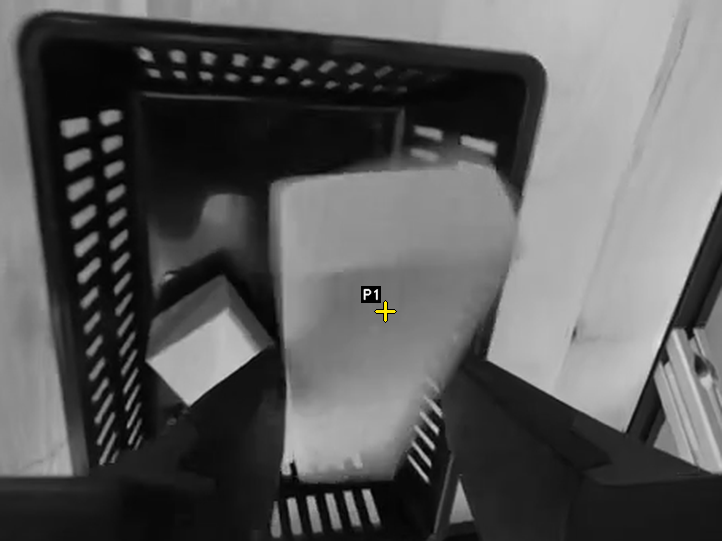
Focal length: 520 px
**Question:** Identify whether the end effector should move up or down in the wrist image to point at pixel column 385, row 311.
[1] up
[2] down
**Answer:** 1

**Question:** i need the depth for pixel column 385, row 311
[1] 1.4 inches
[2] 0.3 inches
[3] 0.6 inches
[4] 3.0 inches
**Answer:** 4

